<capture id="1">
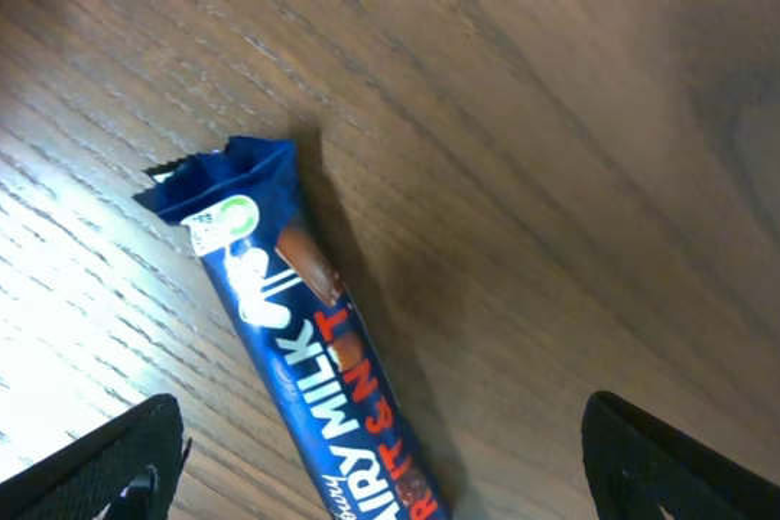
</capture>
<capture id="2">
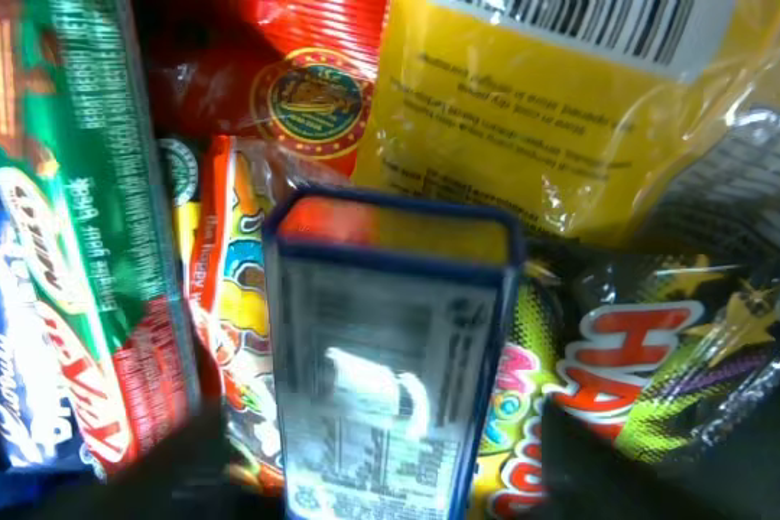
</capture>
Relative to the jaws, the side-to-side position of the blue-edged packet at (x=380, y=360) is 0.001 m right.
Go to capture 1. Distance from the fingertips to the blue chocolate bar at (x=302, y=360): 0.031 m.
